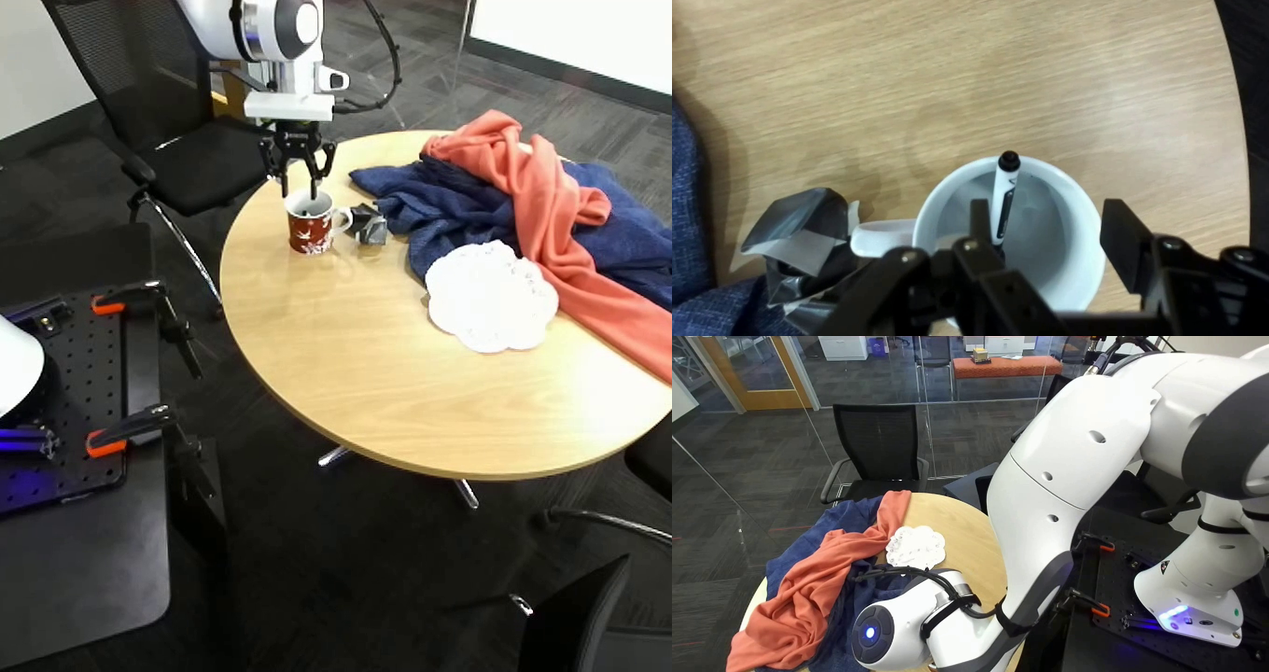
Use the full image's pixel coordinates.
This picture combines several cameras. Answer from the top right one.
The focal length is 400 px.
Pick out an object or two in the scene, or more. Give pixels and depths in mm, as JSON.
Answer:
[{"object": "crumpled gray wrapper", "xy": [800, 227], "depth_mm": 221}, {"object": "black sharpie", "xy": [1005, 199], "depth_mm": 199}]

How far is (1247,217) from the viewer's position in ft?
0.903

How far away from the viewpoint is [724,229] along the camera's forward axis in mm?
275

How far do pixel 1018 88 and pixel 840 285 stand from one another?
6.89 inches

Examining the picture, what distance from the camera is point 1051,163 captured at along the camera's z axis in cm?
27.5

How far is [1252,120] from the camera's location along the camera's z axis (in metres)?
0.986

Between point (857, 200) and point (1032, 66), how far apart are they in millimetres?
146

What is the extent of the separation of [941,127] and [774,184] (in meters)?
0.121

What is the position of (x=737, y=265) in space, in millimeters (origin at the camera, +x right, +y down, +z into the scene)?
(-160, 67, 274)

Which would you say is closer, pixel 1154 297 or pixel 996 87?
pixel 1154 297

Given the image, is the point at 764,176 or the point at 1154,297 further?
the point at 764,176

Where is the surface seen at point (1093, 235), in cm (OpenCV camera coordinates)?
(6.2, 3.4, 20.0)

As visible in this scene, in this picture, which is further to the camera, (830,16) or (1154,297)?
(830,16)

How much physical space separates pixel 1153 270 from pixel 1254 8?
115.8 centimetres

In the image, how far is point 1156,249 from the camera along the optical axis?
121mm

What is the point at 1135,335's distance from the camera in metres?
0.089

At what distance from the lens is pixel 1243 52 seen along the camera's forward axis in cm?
98.4

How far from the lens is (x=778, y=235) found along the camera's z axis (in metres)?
0.218
